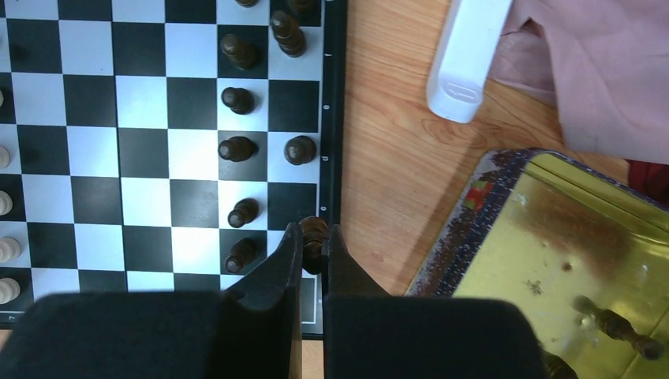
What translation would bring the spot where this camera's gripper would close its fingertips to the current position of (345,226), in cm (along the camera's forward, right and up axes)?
(8.8, 1.6, -0.7)

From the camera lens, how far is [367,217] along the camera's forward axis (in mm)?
236

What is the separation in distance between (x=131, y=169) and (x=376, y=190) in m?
0.160

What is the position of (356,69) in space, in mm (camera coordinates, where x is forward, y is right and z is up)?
(222, 17, 78)

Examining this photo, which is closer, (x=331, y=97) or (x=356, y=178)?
(x=331, y=97)

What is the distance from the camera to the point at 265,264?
9.6 centimetres

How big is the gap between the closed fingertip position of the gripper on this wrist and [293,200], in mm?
71

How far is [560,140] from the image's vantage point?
8.94 inches

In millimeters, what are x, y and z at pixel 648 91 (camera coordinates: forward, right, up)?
(187, 177, 53)

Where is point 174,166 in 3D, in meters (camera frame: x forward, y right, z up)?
(0.215, -0.099, 0.013)

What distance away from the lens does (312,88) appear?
8.16 inches

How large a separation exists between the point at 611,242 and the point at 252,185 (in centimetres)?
24.8

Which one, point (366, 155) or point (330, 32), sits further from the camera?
point (366, 155)

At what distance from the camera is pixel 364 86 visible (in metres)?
0.223

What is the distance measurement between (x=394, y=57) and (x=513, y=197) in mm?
123

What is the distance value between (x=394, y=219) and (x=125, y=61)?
19.9cm

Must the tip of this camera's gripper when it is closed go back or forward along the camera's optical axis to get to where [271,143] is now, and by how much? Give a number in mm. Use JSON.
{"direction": "forward", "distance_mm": 63}

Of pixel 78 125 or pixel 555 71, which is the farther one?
pixel 78 125

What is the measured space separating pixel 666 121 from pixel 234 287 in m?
0.253

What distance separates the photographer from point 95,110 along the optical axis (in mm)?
210

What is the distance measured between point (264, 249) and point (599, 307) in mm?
239

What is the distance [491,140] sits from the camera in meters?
0.228

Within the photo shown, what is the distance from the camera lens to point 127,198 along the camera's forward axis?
0.715 ft

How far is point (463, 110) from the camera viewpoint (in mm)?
195

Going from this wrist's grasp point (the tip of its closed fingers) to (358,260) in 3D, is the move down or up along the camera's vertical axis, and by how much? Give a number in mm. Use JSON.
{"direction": "down", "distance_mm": 32}
